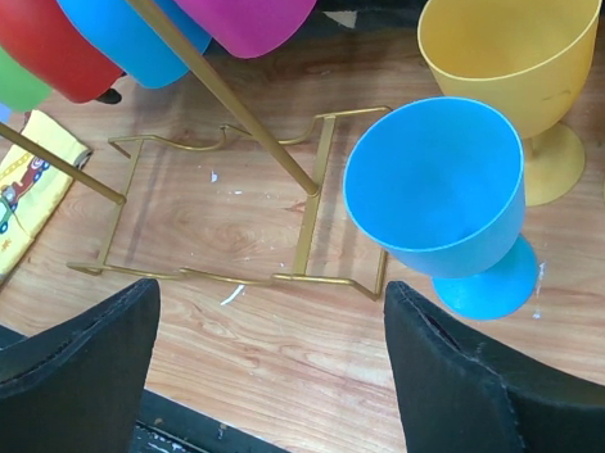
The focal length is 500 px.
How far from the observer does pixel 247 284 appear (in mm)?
463

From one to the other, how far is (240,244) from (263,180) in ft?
0.227

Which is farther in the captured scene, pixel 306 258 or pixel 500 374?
pixel 306 258

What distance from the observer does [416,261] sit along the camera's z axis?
24.4cm

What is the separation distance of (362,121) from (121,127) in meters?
0.343

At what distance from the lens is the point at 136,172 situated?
598 millimetres

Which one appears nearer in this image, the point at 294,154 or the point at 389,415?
the point at 389,415

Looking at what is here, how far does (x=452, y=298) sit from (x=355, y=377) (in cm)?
9.7

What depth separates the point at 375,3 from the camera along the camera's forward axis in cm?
36.8

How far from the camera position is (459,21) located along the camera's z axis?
0.951 ft

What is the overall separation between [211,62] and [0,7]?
297mm

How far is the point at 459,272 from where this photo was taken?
0.857ft

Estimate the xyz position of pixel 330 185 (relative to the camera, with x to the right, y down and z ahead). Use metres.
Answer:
(0.026, -0.038, 0.463)

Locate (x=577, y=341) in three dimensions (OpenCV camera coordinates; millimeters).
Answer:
(180, 76, 329)

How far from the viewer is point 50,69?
35.8 centimetres

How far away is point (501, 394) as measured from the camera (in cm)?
7.0

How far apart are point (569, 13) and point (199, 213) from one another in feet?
1.225

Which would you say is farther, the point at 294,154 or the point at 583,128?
the point at 294,154

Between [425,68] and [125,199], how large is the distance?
0.328 metres

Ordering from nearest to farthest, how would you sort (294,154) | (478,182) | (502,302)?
(478,182)
(502,302)
(294,154)

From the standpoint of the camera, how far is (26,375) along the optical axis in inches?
3.05

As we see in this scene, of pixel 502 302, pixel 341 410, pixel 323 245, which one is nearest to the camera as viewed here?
pixel 502 302

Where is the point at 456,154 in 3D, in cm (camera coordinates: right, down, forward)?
(8.6, -4.0, 28.0)
